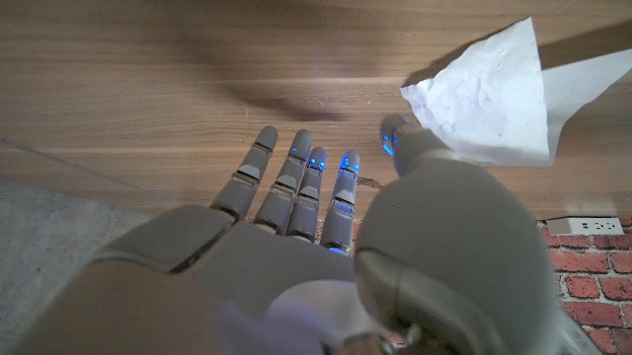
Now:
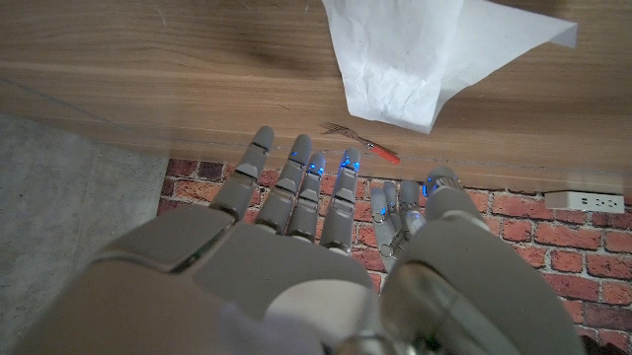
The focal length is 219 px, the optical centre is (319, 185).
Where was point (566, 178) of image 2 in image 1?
[563, 206]
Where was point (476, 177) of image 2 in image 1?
hidden
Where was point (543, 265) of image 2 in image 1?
[562, 293]
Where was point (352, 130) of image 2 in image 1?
[372, 180]
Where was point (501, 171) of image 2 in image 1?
hidden
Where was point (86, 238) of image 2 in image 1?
hidden
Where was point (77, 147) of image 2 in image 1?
[96, 214]
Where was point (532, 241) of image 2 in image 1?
hidden
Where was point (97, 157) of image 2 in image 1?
[112, 222]
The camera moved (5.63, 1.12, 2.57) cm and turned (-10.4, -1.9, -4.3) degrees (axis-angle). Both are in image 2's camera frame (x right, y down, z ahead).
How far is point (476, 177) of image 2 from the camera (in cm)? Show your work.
In image 1: hidden, so can't triangulate
Depth by eye ≈ 58.3 cm
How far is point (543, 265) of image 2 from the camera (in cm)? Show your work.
In image 1: (562, 293)
Lens distortion: small, but non-square pixels can throw off triangulation
Depth by eye ≈ 68.2 cm
